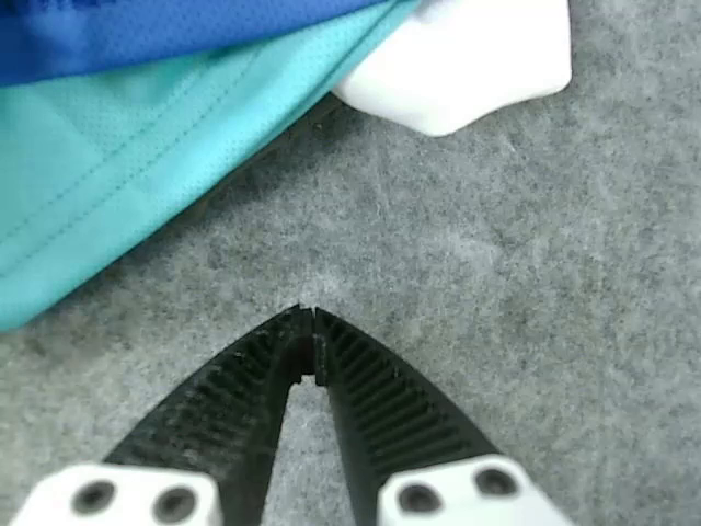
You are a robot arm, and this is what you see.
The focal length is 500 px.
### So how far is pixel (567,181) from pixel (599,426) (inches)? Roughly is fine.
3 inches

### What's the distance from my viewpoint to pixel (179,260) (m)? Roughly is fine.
0.14 metres

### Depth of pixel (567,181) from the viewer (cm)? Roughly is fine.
14 centimetres

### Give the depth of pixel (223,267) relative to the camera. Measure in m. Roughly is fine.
0.14 metres

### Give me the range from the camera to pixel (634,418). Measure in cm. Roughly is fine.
14 centimetres

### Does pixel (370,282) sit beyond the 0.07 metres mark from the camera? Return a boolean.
true

